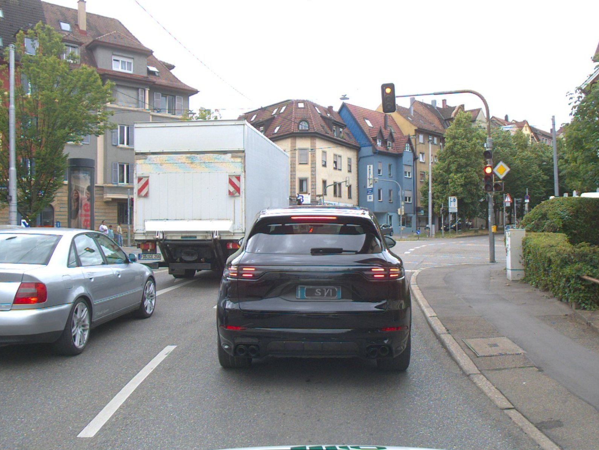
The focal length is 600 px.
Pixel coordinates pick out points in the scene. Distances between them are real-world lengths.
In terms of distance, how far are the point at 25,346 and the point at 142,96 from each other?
166 ft

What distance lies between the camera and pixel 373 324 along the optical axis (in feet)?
18.3

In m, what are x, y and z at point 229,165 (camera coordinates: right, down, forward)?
(-1.52, -1.23, 13.16)

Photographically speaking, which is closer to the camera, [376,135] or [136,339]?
[136,339]

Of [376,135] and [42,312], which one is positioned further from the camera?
[376,135]

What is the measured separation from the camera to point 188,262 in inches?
543

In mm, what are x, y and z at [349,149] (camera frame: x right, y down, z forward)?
(6472, -9177, 77297)

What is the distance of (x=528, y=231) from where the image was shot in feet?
42.2

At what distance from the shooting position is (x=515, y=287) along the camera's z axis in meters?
11.8

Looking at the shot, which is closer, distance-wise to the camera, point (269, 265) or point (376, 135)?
point (269, 265)

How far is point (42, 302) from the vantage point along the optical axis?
20.1 feet

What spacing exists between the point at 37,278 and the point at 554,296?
7998 mm

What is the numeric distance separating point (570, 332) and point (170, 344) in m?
4.94

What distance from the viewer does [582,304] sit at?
8.57m

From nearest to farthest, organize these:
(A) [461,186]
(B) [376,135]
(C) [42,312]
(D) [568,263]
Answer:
(C) [42,312] → (D) [568,263] → (A) [461,186] → (B) [376,135]

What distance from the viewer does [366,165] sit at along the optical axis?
7841 cm

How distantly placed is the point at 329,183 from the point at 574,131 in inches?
2174

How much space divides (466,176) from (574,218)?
162 feet

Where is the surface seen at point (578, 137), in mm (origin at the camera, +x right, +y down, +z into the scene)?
(7950, -2370, 17088)

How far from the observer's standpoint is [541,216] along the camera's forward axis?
15.9 m

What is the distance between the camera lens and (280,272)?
5520 mm

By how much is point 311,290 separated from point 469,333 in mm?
3058

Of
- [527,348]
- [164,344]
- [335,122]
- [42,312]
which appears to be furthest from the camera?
[335,122]
